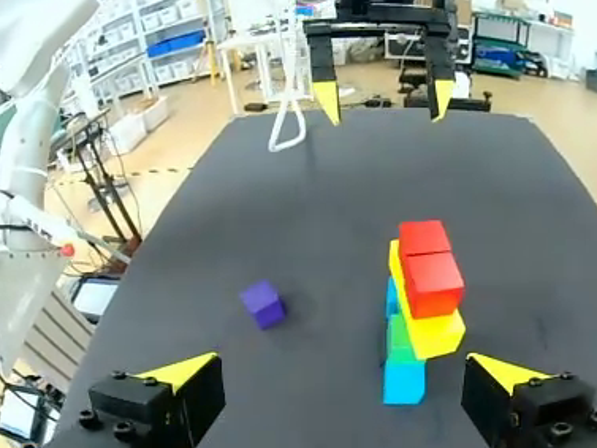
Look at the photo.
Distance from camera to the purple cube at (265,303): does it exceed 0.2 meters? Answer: Yes.
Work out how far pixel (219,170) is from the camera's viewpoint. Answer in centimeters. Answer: 56.9 centimeters.
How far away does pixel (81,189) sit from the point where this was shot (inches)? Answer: 95.1 inches.
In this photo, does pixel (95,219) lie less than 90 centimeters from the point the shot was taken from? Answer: No.
